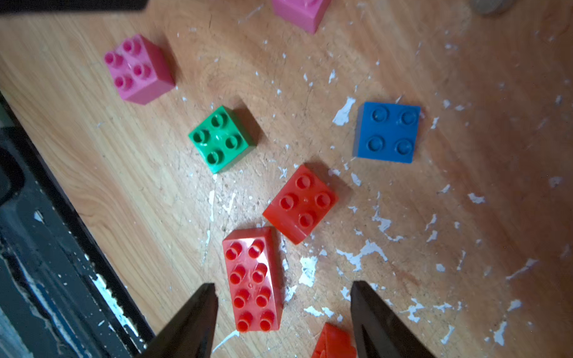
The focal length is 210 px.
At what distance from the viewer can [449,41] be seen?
13.3 centimetres

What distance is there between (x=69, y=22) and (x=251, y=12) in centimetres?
15.4

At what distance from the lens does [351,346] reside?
154mm

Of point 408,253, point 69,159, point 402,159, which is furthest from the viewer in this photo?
point 69,159

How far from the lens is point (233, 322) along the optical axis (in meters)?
0.18

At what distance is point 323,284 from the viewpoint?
16.2 cm

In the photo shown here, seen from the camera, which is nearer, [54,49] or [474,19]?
[474,19]

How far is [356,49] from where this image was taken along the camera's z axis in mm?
141

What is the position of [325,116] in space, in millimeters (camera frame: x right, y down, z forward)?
(27, -41, 148)

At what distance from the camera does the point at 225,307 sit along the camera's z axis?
0.17 metres

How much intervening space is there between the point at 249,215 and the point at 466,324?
17.0cm

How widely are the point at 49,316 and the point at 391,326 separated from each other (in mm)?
301

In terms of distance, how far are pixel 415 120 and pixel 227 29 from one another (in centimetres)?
13.9

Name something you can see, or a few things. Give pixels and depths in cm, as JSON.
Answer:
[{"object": "black rail", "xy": [54, 251], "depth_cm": 19.4}, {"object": "long red brick", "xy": [252, 280], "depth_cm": 14.5}]

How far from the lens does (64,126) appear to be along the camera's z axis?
0.18 m

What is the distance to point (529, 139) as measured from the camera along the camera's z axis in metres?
0.13

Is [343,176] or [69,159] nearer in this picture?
[343,176]

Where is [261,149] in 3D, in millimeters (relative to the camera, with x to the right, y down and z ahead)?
(-19, -21, 157)
